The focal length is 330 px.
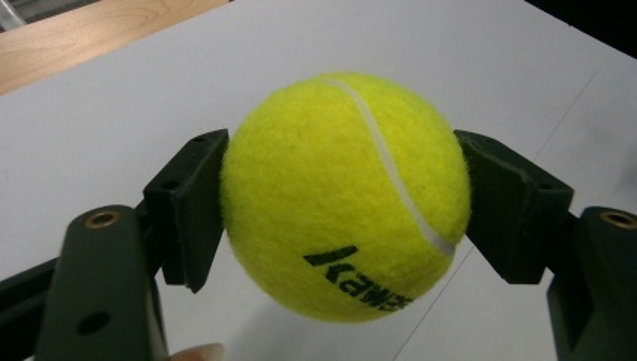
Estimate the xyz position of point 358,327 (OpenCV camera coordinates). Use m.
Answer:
(0.022, 0.080, 0.178)

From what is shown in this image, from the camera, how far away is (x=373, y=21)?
330mm

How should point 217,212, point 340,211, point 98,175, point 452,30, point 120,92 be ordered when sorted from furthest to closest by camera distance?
point 452,30 > point 120,92 > point 98,175 > point 217,212 > point 340,211

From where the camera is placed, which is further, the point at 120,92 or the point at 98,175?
the point at 120,92

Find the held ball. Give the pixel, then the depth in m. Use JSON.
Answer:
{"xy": [346, 197], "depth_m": 0.073}

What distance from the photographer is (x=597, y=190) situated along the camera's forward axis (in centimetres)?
25.3

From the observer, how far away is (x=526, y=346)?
185 mm

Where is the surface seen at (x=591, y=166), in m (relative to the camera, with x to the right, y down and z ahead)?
(0.224, -0.012, 0.265)

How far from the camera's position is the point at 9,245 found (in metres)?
0.178

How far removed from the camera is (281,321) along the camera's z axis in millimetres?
175

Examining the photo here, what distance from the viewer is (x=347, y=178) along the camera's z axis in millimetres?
73

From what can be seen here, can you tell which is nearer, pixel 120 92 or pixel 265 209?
pixel 265 209

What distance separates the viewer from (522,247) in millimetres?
81

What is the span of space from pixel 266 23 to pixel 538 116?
0.862 ft

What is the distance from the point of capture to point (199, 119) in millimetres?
238

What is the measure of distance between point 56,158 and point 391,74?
0.856ft

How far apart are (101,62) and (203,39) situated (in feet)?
0.270

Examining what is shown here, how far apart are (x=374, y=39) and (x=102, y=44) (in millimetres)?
253
